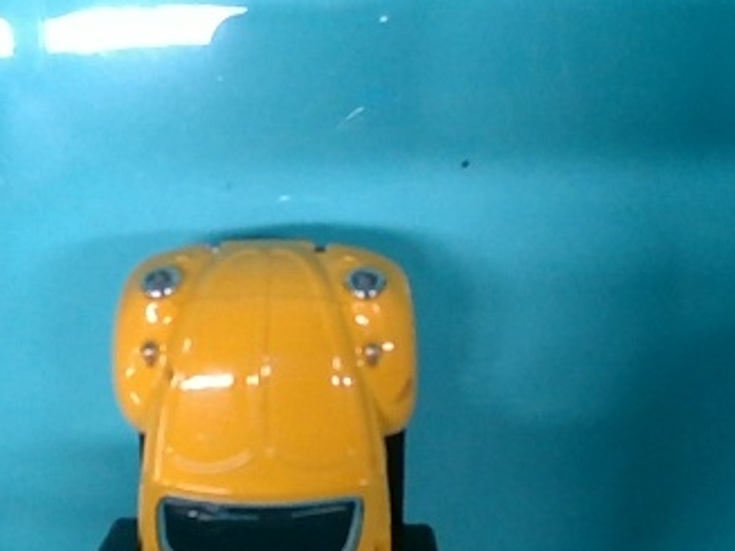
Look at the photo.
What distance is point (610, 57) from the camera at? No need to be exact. 158 millimetres.
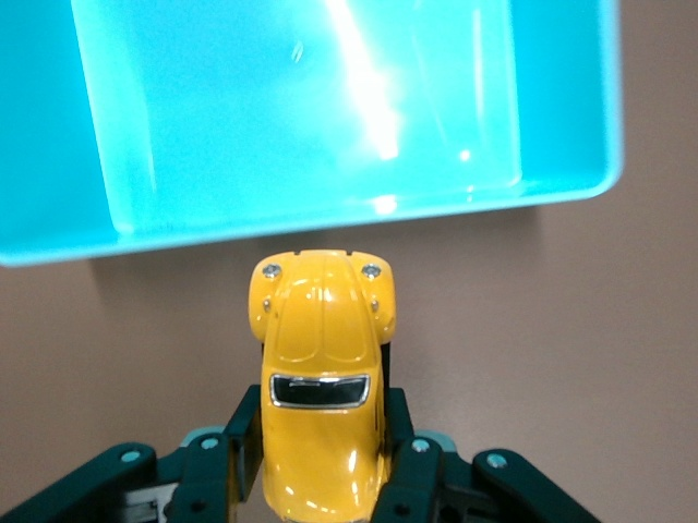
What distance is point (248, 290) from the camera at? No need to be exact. 318 millimetres.
